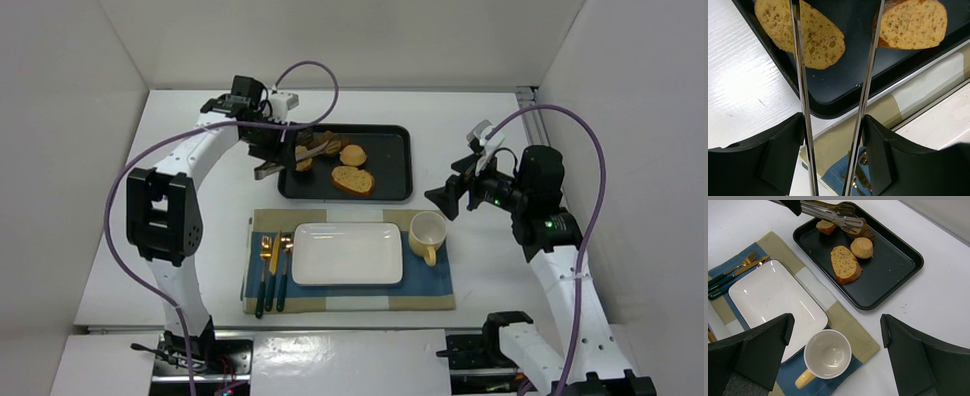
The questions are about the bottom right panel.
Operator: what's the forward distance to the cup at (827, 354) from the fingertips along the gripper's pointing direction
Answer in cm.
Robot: 5.0
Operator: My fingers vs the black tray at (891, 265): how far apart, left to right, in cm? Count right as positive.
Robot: +14.4
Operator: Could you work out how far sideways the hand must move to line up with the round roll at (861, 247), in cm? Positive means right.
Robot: +5.5
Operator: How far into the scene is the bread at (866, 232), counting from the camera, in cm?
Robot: 47.1
